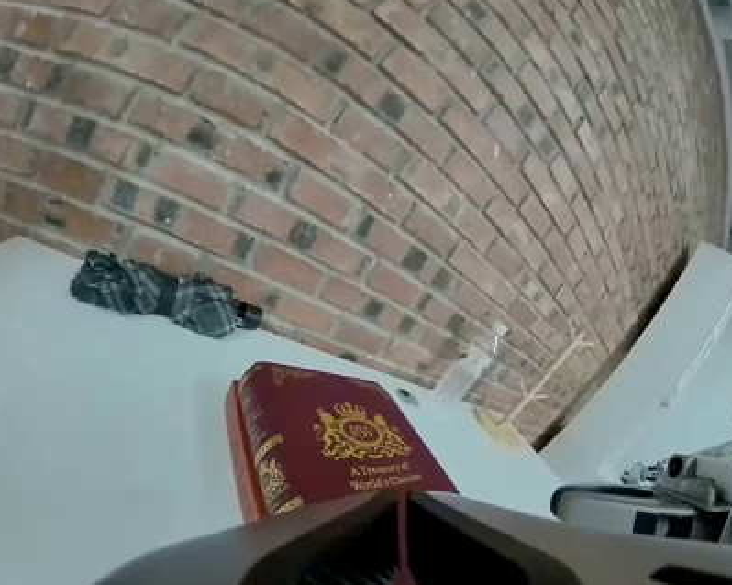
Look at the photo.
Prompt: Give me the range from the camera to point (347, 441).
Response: 0.198m.

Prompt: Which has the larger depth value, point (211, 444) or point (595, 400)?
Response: Point (595, 400).

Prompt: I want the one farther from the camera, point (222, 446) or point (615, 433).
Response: Point (615, 433).

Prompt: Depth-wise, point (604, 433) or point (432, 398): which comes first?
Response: Point (432, 398).

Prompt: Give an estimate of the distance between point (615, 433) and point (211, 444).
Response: 1.338m.

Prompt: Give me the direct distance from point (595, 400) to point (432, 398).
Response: 0.924m.

